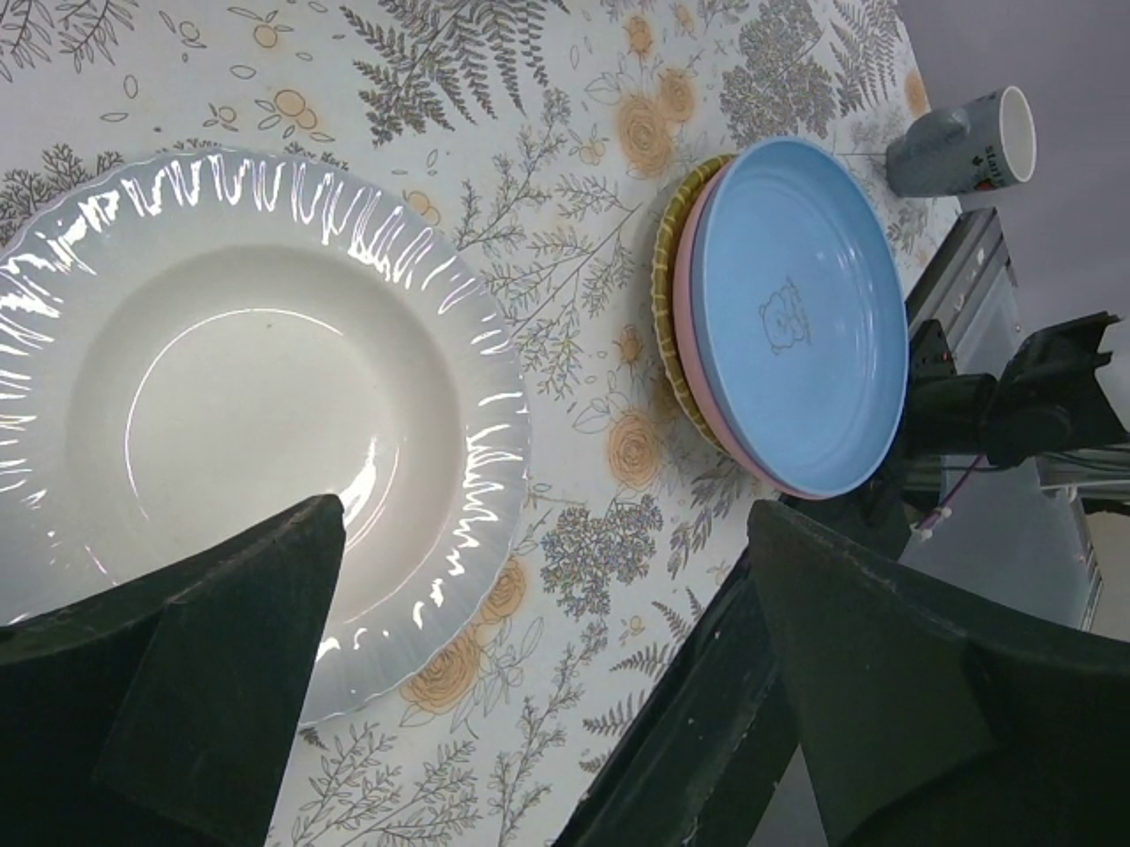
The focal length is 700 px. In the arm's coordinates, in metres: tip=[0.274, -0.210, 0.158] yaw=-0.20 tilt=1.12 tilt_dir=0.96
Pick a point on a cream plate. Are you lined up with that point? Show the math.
Cream plate: at (241, 336)
Going straight down, the gripper lands at: (308, 503)
Offset right in the image ~ -0.029 m
Offset up in the image ~ 0.057 m
Image right, in the arm's axes = (cos(yaw), sin(yaw)) = (cos(-0.20), sin(-0.20)) = (0.980, -0.199)
Image up, in the arm's axes = (-sin(yaw), cos(yaw)) = (0.199, 0.980)
Move = offset right * image right + offset up * image up = -0.029 * (0.980, -0.199) + 0.057 * (0.199, 0.980) = (-0.017, 0.062) m
Target = tip + move = (0.274, -0.210) + (-0.017, 0.062) = (0.257, -0.148) m
Distance to move = sqrt((-0.017)**2 + 0.062**2) = 0.064 m
Lined up (within 0.02 m)? 0.064 >= 0.02, so no
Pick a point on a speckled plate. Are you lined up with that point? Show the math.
Speckled plate: at (696, 180)
Going straight down, the gripper lands at: (308, 503)
Offset right in the image ~ 0.187 m
Offset up in the image ~ 0.169 m
Image right, in the arm's axes = (cos(yaw), sin(yaw)) = (cos(-0.20), sin(-0.20)) = (0.980, -0.199)
Image up, in the arm's axes = (-sin(yaw), cos(yaw)) = (0.199, 0.980)
Move = offset right * image right + offset up * image up = 0.187 * (0.980, -0.199) + 0.169 * (0.199, 0.980) = (0.217, 0.128) m
Target = tip + move = (0.274, -0.210) + (0.217, 0.128) = (0.491, -0.082) m
Distance to move = sqrt(0.217**2 + 0.128**2) = 0.252 m
Lined up (within 0.02 m)? 0.252 >= 0.02, so no
